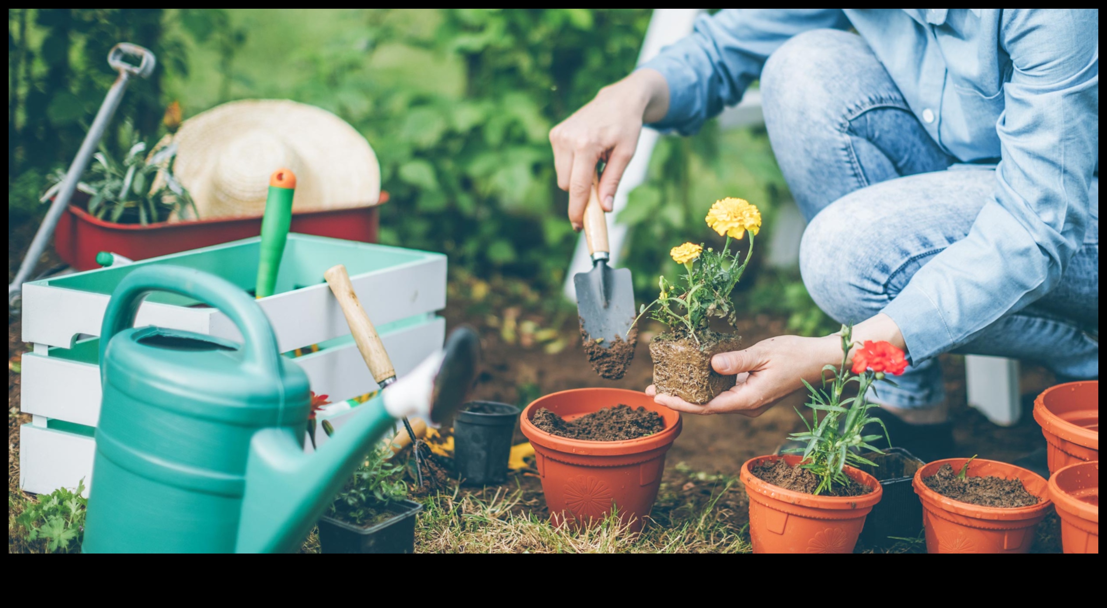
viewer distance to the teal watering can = 1.1 meters
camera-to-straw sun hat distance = 1.9 meters
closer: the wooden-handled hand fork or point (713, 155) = The wooden-handled hand fork
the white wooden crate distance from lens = 1.5 meters
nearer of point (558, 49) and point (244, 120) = Point (244, 120)
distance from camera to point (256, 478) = 1.1 meters
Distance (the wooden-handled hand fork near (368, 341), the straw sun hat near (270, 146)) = 0.6 meters
